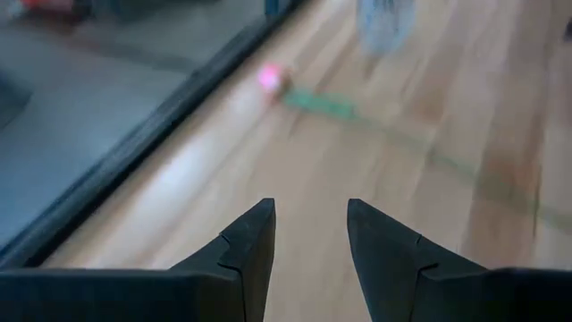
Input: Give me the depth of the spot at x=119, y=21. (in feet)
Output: 10.4 feet
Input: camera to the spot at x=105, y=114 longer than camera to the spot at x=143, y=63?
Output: nope
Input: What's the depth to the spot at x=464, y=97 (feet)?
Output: 1.0 feet
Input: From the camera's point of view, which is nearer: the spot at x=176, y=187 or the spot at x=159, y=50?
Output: the spot at x=176, y=187
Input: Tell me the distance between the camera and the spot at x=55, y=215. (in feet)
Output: 0.9 feet
